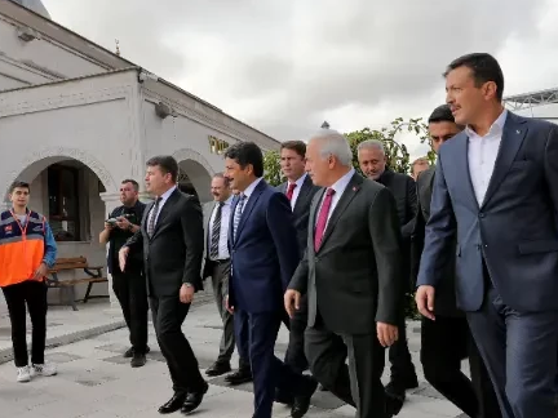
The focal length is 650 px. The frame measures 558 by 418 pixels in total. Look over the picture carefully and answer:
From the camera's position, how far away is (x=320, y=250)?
370 centimetres

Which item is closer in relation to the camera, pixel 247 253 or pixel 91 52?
pixel 247 253

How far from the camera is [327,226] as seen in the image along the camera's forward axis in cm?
369

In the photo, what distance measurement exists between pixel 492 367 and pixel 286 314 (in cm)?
170

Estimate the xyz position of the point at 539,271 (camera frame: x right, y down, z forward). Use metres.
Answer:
(1.06, 0.25, 2.91)

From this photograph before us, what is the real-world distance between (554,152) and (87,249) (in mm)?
15194

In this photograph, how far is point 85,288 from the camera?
1612cm

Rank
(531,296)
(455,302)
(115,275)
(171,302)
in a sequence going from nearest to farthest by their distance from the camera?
1. (531,296)
2. (455,302)
3. (171,302)
4. (115,275)

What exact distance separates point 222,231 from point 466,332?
272cm

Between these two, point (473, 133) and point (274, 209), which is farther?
point (274, 209)

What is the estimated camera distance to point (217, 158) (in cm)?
1830

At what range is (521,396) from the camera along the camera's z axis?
2899 millimetres

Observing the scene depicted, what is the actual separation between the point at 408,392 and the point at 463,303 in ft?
9.10

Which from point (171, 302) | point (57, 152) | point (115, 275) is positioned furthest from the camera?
point (57, 152)

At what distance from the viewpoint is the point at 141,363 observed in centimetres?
710

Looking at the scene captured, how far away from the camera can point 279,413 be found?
519 centimetres

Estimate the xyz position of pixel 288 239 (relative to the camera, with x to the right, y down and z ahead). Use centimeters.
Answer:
(5, 20, 453)

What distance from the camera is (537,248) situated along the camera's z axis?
9.61 feet

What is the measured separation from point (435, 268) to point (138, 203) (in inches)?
205

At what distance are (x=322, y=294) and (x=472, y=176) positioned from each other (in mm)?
1031

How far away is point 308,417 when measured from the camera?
16.5ft

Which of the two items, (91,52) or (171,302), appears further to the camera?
(91,52)

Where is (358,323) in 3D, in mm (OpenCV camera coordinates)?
(391, 585, 3525)
